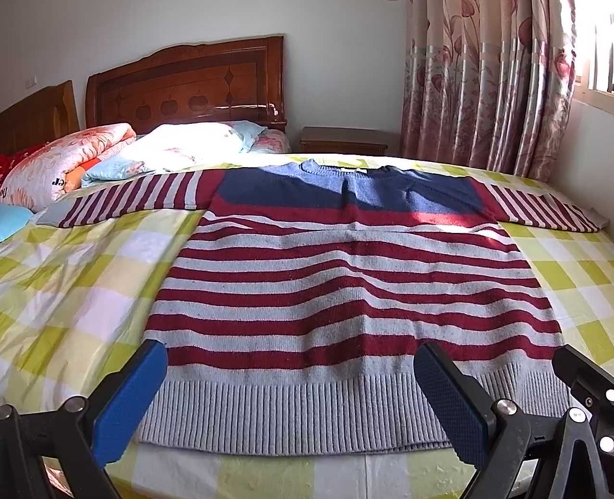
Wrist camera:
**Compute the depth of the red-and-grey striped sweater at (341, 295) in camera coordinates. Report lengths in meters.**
0.233 meters

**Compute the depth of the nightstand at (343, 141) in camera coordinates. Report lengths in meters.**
1.494 meters

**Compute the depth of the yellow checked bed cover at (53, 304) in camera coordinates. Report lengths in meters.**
0.229 meters

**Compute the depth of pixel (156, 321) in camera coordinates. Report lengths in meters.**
0.219 meters

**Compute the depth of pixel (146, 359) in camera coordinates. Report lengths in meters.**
0.087 meters

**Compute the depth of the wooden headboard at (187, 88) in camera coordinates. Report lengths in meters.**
1.529 meters

